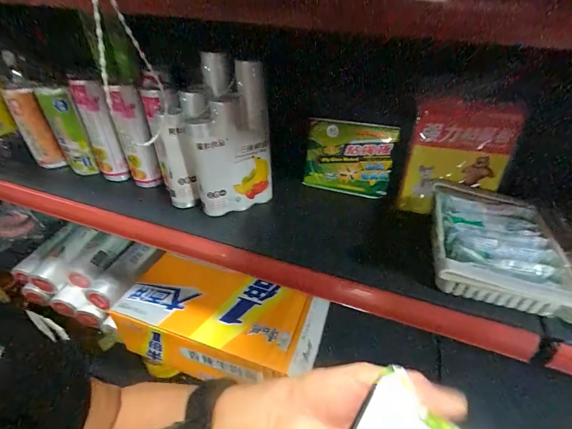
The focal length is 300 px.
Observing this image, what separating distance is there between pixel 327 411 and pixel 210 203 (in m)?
0.416

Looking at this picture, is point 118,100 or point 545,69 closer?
point 545,69

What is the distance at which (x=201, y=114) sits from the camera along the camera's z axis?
0.496 metres

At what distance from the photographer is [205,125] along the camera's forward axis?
1.504 feet

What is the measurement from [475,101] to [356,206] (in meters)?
0.269

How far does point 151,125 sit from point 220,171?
16.5 centimetres

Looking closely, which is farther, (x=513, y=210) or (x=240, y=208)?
(x=240, y=208)

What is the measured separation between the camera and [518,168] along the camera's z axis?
1.593 feet

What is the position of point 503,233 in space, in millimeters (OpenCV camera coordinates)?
(310, 28, 429)

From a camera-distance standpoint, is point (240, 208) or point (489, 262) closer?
point (489, 262)

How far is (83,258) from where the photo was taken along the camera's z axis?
2.776 feet

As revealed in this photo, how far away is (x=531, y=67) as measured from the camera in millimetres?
426

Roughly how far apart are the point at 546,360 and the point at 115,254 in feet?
3.081

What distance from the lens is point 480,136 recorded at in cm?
48.7

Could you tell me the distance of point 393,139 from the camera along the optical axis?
1.811ft

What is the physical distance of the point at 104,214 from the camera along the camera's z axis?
55.8 cm

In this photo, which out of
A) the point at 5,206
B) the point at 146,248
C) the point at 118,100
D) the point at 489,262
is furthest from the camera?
the point at 5,206

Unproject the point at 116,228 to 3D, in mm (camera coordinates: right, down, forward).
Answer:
(-315, 26, 560)

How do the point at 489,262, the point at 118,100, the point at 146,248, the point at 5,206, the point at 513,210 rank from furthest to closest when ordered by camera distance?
the point at 5,206, the point at 146,248, the point at 118,100, the point at 513,210, the point at 489,262

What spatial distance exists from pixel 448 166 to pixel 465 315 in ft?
0.821

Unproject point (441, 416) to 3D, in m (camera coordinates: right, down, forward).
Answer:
(0.088, 0.114, 0.170)

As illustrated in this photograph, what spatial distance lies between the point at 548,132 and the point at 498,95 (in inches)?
3.62

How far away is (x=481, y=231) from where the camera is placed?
17.15 inches
